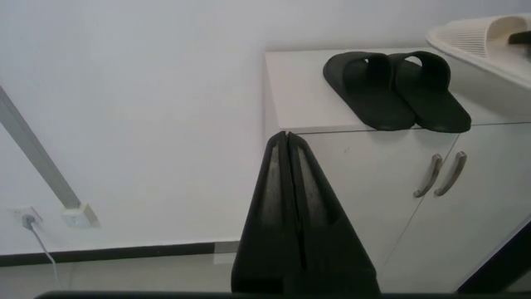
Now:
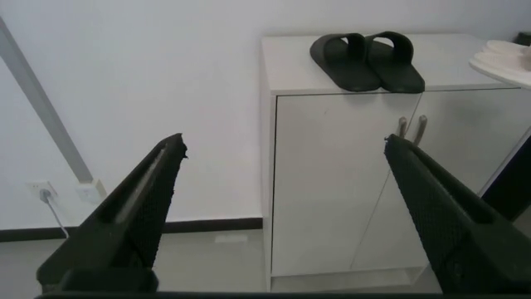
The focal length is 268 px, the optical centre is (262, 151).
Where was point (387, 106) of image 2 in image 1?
[420, 143]
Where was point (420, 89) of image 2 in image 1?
[465, 127]
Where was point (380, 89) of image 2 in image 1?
[415, 126]
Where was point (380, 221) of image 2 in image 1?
[400, 259]
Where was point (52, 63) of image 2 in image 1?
[27, 83]
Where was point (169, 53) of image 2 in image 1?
[160, 71]
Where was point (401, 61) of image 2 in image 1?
[437, 90]
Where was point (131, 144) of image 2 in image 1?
[121, 168]
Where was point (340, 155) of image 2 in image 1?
[360, 196]
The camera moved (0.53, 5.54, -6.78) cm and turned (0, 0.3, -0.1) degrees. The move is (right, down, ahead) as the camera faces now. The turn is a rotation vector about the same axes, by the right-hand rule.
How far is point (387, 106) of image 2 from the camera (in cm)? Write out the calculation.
In image 1: (420, 143)
Lens distortion: small
Without the rotation = (420, 143) rotated by (0, -0.3, 0.1) degrees = (418, 143)
Parallax in y = 143 − 106 = 37 px
Pixels from centre = 143 − 151 = -8 px
Depth = (focal length × move down − pixels from centre × move ahead) / parallax = (268 × 5.54 − (-8) × (-6.78)) / 37 = (1484.72 − 54.24) / 37 = 1430.48 / 37 = 38.7 cm
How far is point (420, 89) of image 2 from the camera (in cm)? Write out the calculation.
In image 1: (465, 127)
Lens distortion: small
Without the rotation = (465, 127) rotated by (0, -0.3, 0.1) degrees = (463, 127)
Parallax in x = 463 − 420 = 43 px
Pixels from centre = 463 − 262 = 201 px
Depth = (focal length × move right − pixels from centre × move ahead) / parallax = (268 × 0.53 − 201 × (-6.78)) / 43 = (142.04 − (-1362.78)) / 43 = 1504.82 / 43 = 35.0 cm
